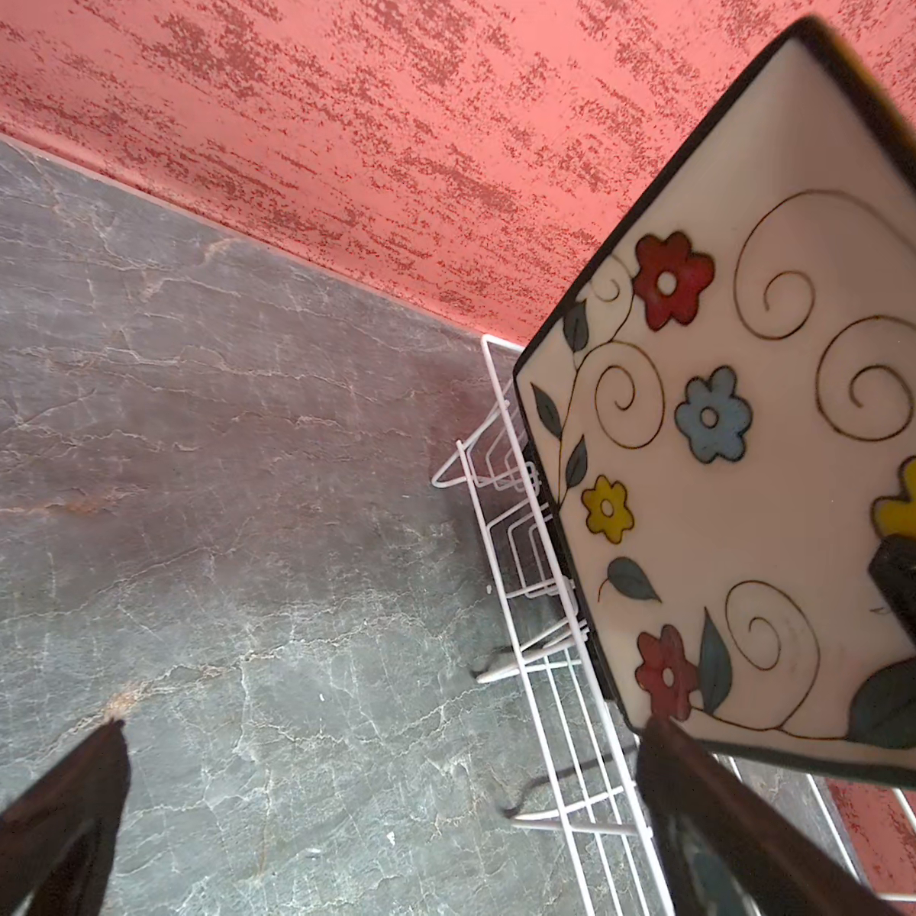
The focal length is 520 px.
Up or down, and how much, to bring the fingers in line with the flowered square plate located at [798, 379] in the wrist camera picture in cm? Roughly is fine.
up 3 cm
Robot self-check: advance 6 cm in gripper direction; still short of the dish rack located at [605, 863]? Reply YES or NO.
YES
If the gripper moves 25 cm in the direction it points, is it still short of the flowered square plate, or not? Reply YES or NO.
NO
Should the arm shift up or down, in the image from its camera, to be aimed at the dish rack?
down
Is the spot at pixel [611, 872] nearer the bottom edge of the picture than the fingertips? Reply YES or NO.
YES
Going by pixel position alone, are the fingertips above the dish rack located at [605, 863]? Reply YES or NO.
YES
